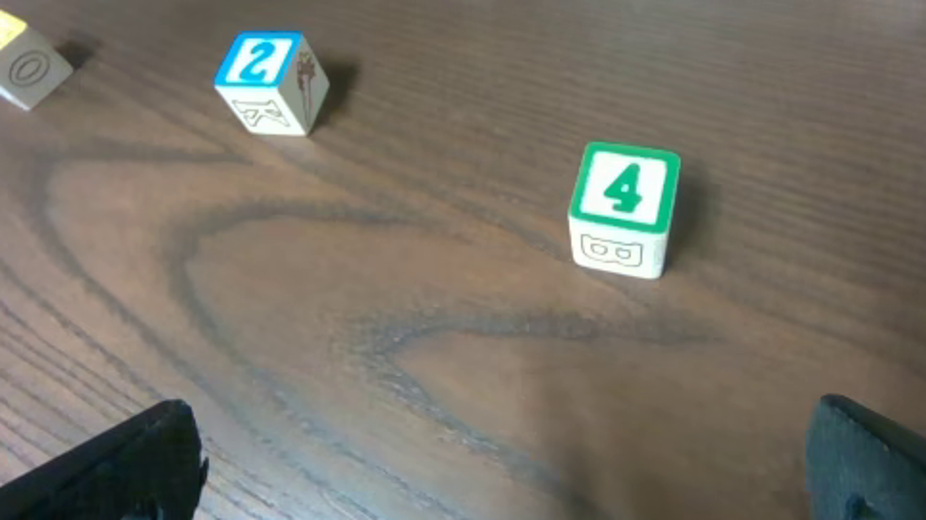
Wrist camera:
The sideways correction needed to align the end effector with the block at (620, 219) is 3.7 centimeters right.
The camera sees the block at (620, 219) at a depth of 18.3 centimeters.
